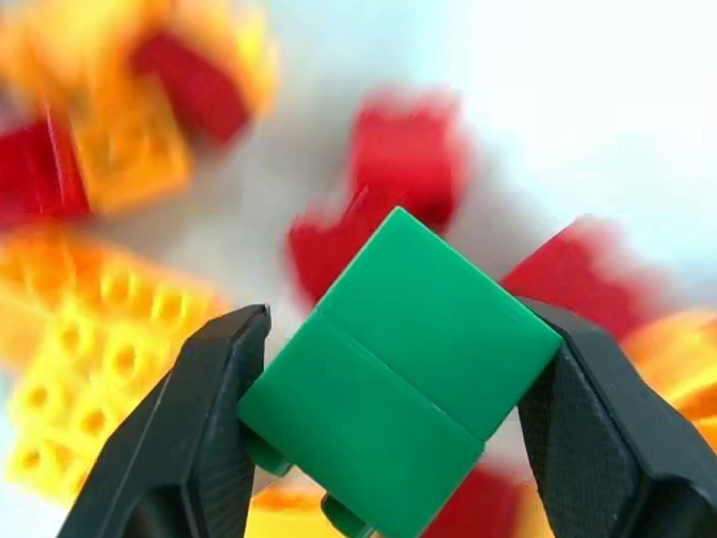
Input: From where this photo was taken, how far away is point x=537, y=160 in millimetres? Number only.
Output: 163
Input: Compute the depth difference, point x=195, y=69 minus the green block at x=400, y=373. [millimetres] Number only.
Output: 68
Input: Which sits further from the lens, point x=118, y=441 or point x=204, y=248?
Output: point x=204, y=248
Input: How distant is the green block at x=400, y=373 from point x=204, y=248 in millimetres? Number only.
Output: 100
Input: Please report the distance between the lens and point x=634, y=446. [millimetres] Number only.
Output: 60
Input: What's the length of the vector from point x=118, y=441 to point x=195, y=69 in millimetres? Number only.
Output: 113
